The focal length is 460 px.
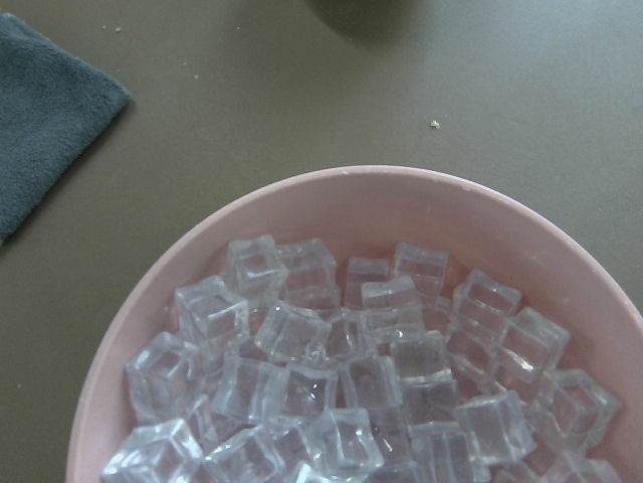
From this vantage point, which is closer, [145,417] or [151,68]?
[145,417]

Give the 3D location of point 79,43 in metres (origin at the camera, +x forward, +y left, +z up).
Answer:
(0.316, 0.166, 0.134)

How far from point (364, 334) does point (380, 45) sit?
0.666ft

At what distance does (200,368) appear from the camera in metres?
0.187

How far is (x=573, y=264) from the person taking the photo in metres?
0.172

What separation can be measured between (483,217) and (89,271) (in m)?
0.217

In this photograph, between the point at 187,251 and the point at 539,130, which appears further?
the point at 539,130

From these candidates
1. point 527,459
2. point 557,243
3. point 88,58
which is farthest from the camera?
point 88,58

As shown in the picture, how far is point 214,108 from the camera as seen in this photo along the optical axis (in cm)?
30.0

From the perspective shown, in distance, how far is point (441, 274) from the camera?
0.219 meters

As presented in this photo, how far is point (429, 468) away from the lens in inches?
7.84

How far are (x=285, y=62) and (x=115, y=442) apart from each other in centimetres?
24.4

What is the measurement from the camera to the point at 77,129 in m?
0.281

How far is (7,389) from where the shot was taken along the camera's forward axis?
0.817 ft

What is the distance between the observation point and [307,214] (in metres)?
0.201

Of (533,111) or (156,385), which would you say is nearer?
(156,385)

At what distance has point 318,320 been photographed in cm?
20.9

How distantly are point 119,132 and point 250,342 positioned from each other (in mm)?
177

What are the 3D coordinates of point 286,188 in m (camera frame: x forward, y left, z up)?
(0.181, 0.014, 0.020)

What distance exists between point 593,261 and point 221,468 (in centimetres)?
15.9

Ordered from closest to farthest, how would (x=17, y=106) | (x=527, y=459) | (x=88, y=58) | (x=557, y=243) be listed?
(x=557, y=243) < (x=527, y=459) < (x=17, y=106) < (x=88, y=58)

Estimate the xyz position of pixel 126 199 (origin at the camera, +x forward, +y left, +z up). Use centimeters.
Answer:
(28.2, 11.9, 2.4)

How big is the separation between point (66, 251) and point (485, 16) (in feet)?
1.025
